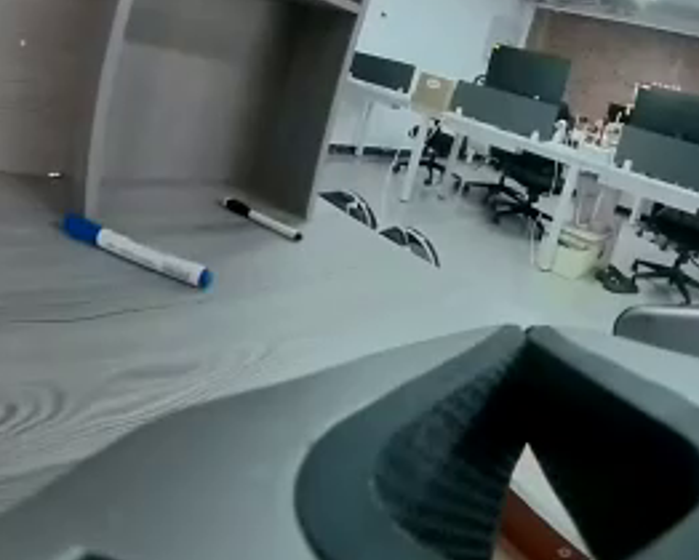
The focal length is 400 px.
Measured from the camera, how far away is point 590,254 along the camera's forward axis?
222.1 cm

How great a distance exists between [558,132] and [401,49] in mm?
2178

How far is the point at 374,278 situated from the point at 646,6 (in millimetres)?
5075

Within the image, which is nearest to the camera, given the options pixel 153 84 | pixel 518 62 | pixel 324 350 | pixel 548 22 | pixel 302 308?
pixel 324 350

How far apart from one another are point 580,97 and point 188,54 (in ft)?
15.889

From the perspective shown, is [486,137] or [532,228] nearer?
[486,137]

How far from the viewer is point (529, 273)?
2.265 meters

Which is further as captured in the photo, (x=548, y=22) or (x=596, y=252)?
(x=548, y=22)

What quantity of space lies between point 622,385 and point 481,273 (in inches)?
87.03

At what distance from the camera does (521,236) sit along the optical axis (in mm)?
2814

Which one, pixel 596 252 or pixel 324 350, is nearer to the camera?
pixel 324 350

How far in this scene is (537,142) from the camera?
2127 mm

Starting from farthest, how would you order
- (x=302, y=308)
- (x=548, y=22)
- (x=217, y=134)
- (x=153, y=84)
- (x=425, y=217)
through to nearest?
(x=548, y=22), (x=425, y=217), (x=217, y=134), (x=153, y=84), (x=302, y=308)

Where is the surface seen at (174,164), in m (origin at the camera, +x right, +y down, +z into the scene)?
(-0.230, -0.132, 0.535)

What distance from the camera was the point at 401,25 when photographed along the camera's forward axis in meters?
3.413

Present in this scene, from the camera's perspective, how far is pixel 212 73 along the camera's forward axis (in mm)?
493

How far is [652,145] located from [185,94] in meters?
2.142

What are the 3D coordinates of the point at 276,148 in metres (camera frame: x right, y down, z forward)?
(-0.107, -0.173, 0.566)

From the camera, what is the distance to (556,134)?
2096 mm

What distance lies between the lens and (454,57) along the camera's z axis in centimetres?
394.5

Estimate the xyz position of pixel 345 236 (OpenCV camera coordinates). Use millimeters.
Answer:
(-6, -54, 530)

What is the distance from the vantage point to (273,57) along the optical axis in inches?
20.58

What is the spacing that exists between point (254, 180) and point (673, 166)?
2050 mm
